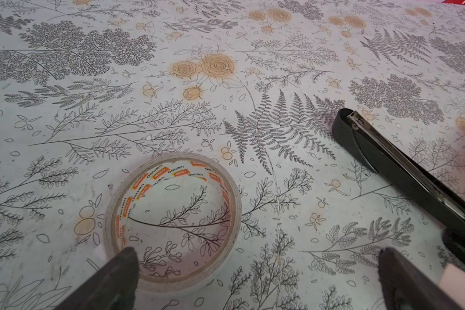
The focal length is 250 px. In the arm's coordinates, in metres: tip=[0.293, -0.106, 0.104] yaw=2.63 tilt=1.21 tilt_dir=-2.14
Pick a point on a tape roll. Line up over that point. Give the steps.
Tape roll: at (173, 210)
Spot straight below the gripper: (234, 304)
Offset right in the image ≈ -0.052 m
Offset up in the image ≈ 0.057 m
Image right, in the arm's axes = (cos(yaw), sin(yaw)) = (cos(2.63), sin(2.63)) = (-0.872, 0.490)
Image up, in the arm's axes = (-sin(yaw), cos(yaw)) = (-0.490, -0.872)
Move = offset right × image right + offset up × image up = -0.052 × (-0.872, 0.490) + 0.057 × (-0.490, -0.872) = (0.017, -0.075) m
New position = tip + move = (0.293, -0.106) + (0.017, -0.075) = (0.310, -0.181) m
Length of the move = √(0.017² + (-0.075)²) = 0.077 m
Lined up before moving (within 0.02 m)? 0.077 ≥ 0.02, so no
